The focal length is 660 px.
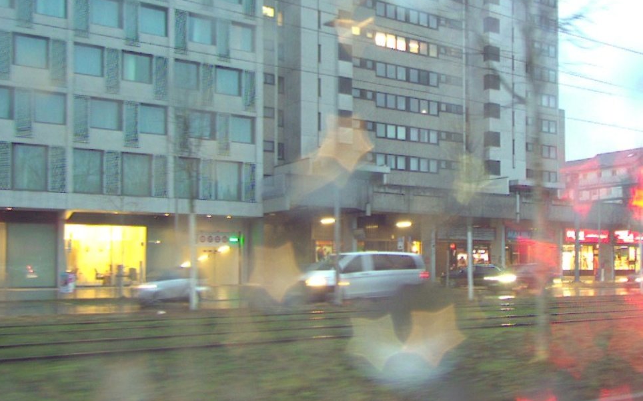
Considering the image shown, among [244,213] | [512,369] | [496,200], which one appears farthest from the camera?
[496,200]

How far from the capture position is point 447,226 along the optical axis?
5120 cm

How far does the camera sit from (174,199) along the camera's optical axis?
38.6 m

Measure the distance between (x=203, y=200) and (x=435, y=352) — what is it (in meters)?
31.9

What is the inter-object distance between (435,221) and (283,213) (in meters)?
14.3

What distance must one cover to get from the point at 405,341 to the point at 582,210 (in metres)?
52.3

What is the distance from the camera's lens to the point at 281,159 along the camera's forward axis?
56.7m

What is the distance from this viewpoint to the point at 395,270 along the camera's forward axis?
2352 cm

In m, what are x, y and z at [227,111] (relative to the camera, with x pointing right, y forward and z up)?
(-5.91, 41.12, 5.28)

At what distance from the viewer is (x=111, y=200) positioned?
36.5 metres

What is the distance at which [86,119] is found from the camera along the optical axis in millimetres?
36308

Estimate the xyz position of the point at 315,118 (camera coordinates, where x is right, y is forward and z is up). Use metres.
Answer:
(-0.56, 55.69, 6.53)

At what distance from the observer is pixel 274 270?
4634 cm

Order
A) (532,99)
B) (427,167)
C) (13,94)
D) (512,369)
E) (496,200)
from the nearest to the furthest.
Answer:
(512,369)
(532,99)
(13,94)
(496,200)
(427,167)

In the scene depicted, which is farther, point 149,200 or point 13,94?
point 149,200

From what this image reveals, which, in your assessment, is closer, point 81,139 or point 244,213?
point 81,139

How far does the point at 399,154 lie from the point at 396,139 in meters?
1.48

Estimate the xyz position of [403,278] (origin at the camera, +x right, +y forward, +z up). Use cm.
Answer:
(295, 2371, -274)

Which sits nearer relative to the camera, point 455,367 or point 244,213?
point 455,367

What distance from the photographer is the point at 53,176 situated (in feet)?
115

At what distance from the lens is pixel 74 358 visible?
8.04 meters

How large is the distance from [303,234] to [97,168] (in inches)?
731

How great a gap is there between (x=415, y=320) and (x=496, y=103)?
5.54 m
